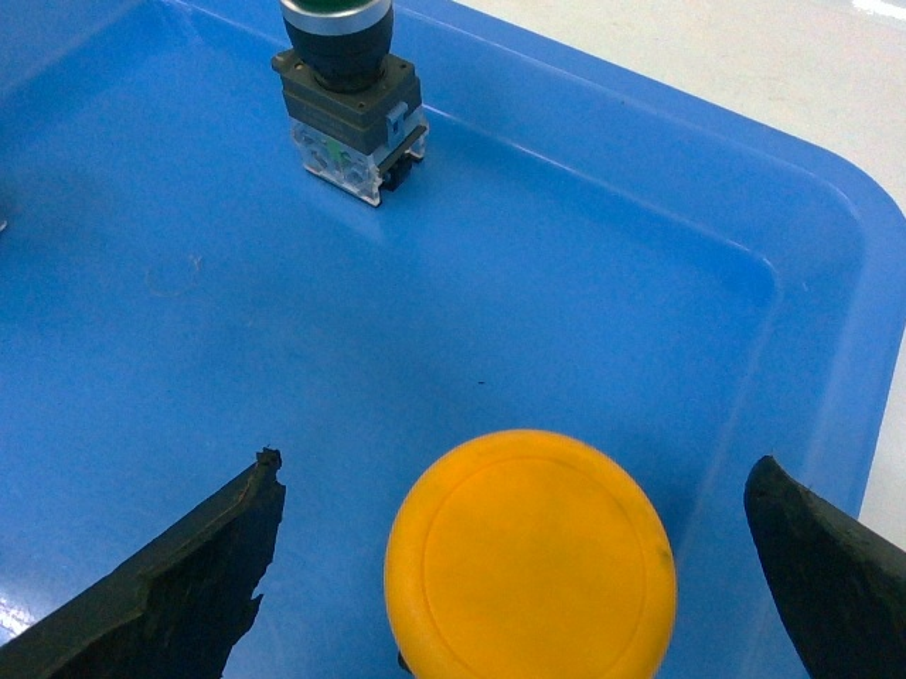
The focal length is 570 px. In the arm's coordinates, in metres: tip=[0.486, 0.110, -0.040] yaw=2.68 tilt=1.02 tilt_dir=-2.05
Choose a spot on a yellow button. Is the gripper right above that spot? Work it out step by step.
Yellow button: at (528, 553)
Spot straight below the gripper: (510, 483)
Gap right in the image ≈ 0.001 m
Gap up in the image ≈ -0.015 m
Image right, in the arm's axes = (cos(yaw), sin(yaw)) = (cos(2.68), sin(2.68)) = (-0.895, 0.445)
Image up, in the arm's axes = (-sin(yaw), cos(yaw)) = (-0.445, -0.895)
Move = gap right × image right + gap up × image up = 0.001 × (-0.895, 0.445) + (-0.015) × (-0.445, -0.895) = (0.006, 0.014) m
Goal = tip + move = (0.486, 0.110) + (0.006, 0.014) = (0.492, 0.124) m
Length of the move = √(0.006² + 0.014²) = 0.015 m
Lined up (within 0.02 m)? 0.015 < 0.02, so yes
